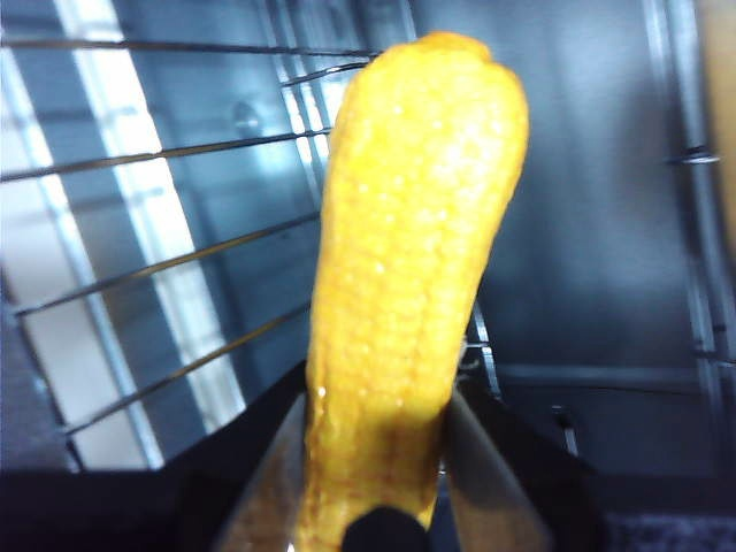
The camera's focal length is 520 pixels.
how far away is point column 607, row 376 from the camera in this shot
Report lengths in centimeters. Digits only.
27.7
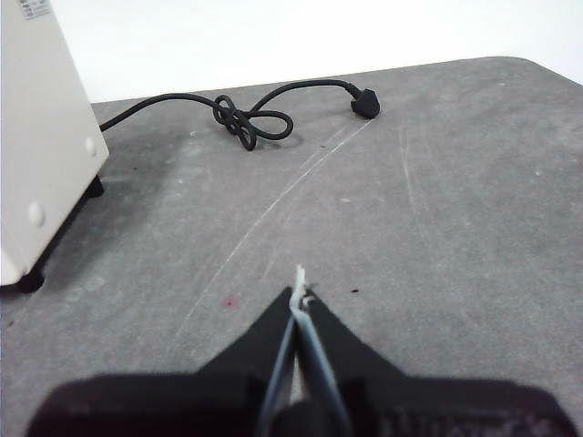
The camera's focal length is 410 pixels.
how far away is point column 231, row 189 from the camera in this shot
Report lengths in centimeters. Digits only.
42.3
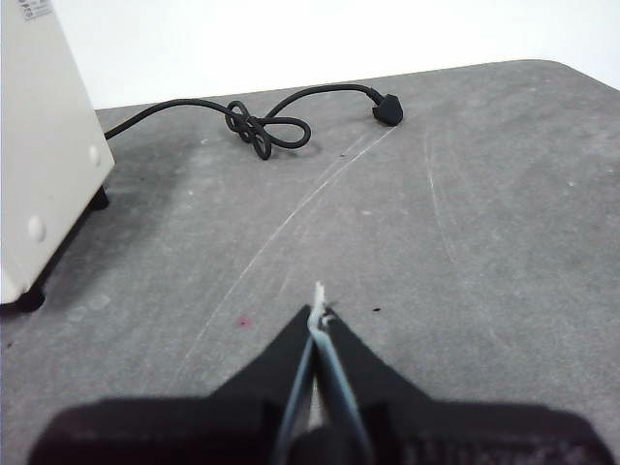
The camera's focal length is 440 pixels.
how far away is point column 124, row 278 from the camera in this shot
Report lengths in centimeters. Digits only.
34.0
